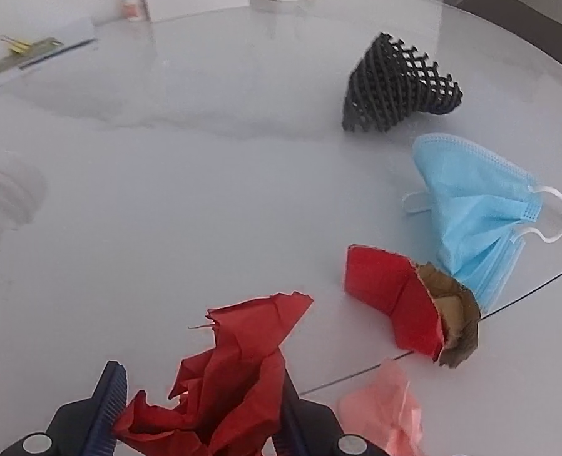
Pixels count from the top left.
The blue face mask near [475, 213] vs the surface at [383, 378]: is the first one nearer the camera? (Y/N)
N.
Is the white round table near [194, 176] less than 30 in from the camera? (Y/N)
Y.
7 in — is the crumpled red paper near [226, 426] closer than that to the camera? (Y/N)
Y.
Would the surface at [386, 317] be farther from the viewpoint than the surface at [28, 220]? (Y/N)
N.
